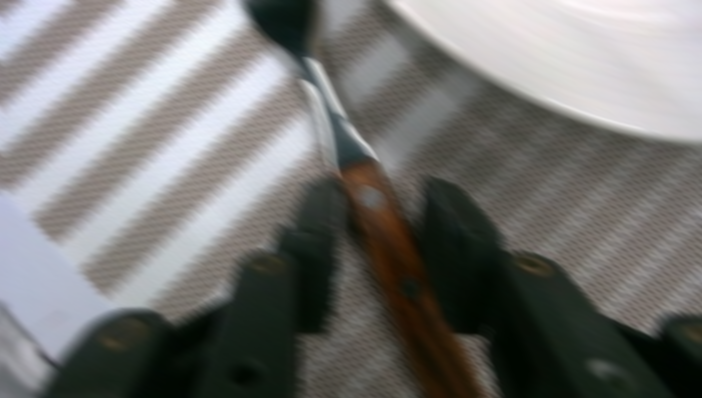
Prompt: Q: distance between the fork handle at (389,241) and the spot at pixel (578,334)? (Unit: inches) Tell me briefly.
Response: Best guess: 1.8 inches.

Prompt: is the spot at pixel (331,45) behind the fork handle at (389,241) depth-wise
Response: Yes

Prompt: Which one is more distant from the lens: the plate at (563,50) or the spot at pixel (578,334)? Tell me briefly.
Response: The plate at (563,50).

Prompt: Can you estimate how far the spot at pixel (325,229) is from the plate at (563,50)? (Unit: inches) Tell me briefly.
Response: It's about 2.8 inches.

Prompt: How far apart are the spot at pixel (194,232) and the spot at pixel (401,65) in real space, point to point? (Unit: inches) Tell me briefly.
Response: It's about 3.3 inches.

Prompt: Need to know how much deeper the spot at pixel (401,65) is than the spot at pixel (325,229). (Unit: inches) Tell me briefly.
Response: It's 1.7 inches deeper.

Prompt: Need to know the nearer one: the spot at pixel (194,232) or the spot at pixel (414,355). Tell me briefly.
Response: The closer one is the spot at pixel (414,355).

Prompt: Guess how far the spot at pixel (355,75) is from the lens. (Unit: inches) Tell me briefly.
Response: About 4.5 inches.

